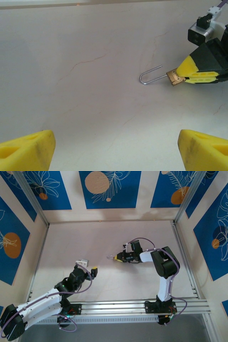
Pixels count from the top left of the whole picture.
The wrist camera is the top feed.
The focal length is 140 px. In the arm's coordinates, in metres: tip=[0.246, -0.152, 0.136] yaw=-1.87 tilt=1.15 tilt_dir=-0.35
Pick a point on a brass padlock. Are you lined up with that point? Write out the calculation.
Brass padlock: pixel (173, 77)
Going straight down, the gripper lands at: (106, 170)
Error right in the picture ~ 0.122 m
Error up in the picture ~ 0.153 m
Picture right, in the arm's axes = (cos(yaw), sin(yaw)) = (cos(-1.87), sin(-1.87)) = (-0.295, -0.956)
Picture up, in the arm's axes = (-sin(yaw), cos(yaw)) = (0.956, -0.295)
Move = error right * picture right + error up * picture up = 0.122 * (-0.295, -0.956) + 0.153 * (0.956, -0.295) = (0.110, -0.162) m
New position = tip + move = (0.246, -0.152) + (0.110, -0.162) = (0.356, -0.314) m
Distance to move = sqrt(0.110**2 + (-0.162)**2) = 0.196 m
Lined up (within 0.02 m)? 0.196 >= 0.02, so no
